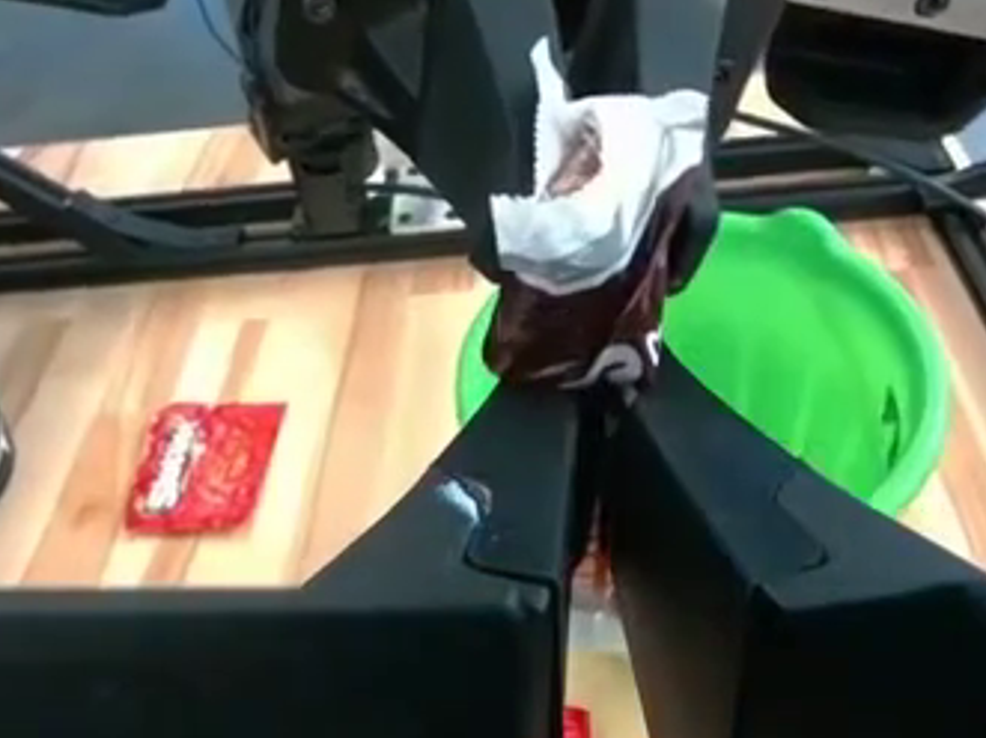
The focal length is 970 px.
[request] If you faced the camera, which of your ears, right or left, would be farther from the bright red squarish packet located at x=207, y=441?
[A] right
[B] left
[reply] B
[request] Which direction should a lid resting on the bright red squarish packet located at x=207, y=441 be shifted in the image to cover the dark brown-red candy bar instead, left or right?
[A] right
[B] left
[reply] A
